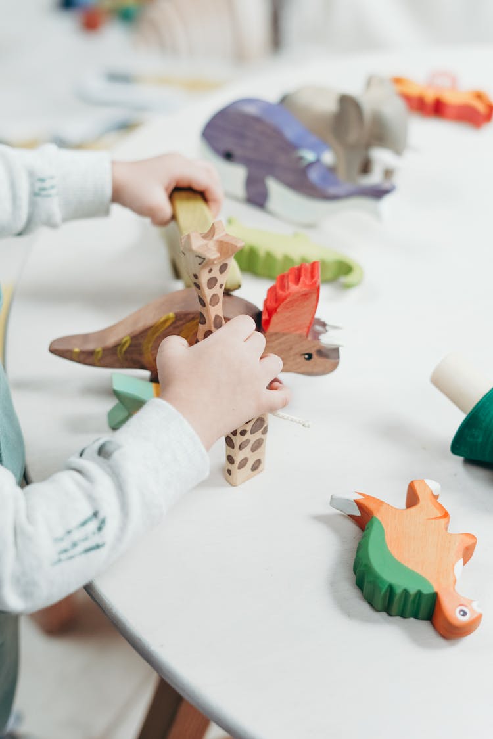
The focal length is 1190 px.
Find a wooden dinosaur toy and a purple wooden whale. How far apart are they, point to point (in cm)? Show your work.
Wooden dinosaur toy: pixel (207, 318), depth ≈ 68.8 cm
Purple wooden whale: pixel (279, 153), depth ≈ 94.5 cm
Offset across the image ≈ 15.1 cm
Depth offset = 94.5 - 68.8 = 25.7 cm
Distance = sqrt(offset across the image^2 + depth offset^2) = sqrt(15.1^2 + 25.7^2) = 29.8 cm
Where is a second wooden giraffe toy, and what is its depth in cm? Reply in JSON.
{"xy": [211, 318], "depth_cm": 68.7}
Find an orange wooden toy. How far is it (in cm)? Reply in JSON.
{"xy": [413, 559], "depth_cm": 64.6}
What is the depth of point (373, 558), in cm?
64.2
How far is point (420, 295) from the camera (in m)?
0.87
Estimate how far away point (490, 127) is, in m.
1.11
